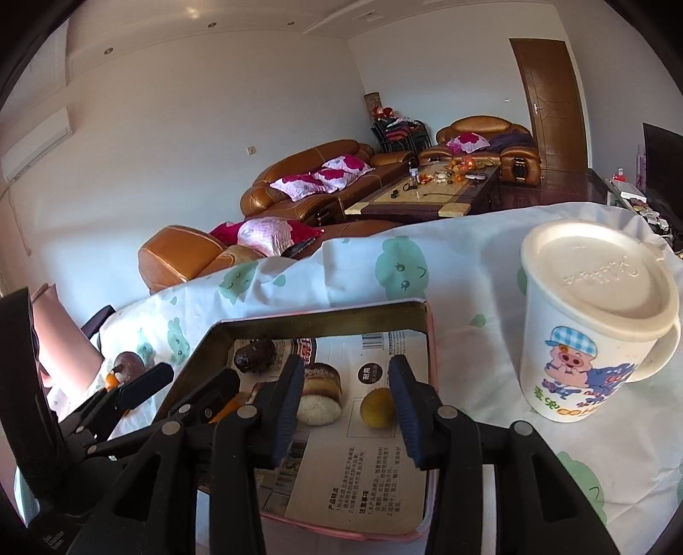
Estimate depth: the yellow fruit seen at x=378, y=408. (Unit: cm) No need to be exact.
15 cm
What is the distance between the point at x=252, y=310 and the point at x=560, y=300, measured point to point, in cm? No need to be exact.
24 cm
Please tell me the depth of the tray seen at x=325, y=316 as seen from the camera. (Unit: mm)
206 mm
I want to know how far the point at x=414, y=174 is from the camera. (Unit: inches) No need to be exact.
65 in
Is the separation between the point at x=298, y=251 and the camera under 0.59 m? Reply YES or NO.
NO
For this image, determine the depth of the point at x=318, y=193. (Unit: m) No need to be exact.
2.27 m
